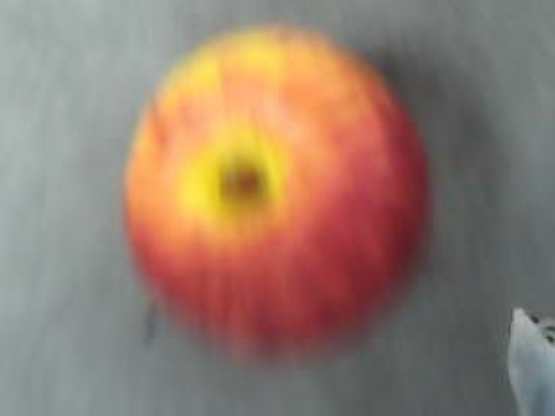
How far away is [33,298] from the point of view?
25.8 cm

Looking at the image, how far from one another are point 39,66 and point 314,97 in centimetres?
12.1

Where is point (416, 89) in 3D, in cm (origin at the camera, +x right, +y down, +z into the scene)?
(3.8, -3.2, 23.9)

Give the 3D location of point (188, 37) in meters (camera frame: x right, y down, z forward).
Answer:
(-0.026, -0.051, 0.256)

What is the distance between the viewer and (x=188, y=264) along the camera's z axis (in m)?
0.187

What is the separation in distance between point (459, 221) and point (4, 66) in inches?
5.76

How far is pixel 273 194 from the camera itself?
0.593 ft

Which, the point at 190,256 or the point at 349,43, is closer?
the point at 190,256

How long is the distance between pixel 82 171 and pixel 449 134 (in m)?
0.108

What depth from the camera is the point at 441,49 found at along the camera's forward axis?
239mm

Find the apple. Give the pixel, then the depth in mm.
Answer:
(275, 188), 180 mm

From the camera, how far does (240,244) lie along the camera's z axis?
18.3 centimetres

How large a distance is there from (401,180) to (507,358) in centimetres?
6.9

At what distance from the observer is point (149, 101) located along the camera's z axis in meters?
0.256

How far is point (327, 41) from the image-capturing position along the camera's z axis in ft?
0.808

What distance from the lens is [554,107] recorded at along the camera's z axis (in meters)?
0.231

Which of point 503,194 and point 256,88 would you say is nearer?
point 256,88

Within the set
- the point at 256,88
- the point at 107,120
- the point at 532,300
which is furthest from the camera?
the point at 107,120
